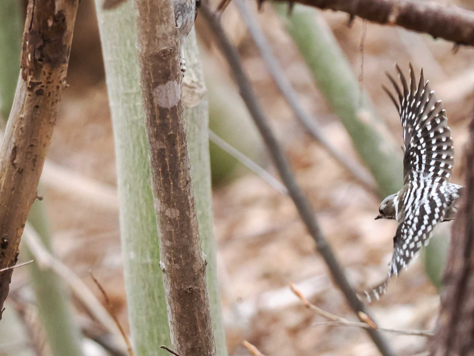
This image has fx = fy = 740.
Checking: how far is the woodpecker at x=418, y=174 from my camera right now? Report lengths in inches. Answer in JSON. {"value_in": 20.9}
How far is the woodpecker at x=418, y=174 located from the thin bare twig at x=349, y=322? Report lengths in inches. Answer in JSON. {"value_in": 5.0}
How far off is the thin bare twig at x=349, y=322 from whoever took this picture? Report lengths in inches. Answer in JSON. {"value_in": 18.5}
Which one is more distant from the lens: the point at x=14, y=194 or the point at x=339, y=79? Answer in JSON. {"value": "point at x=339, y=79"}
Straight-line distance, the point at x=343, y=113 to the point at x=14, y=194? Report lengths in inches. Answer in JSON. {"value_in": 17.0}
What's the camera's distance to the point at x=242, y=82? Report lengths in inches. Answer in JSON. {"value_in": 27.8}
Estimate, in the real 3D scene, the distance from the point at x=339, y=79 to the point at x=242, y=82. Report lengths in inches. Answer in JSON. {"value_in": 5.4}
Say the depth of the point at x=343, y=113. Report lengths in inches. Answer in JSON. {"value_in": 31.0}
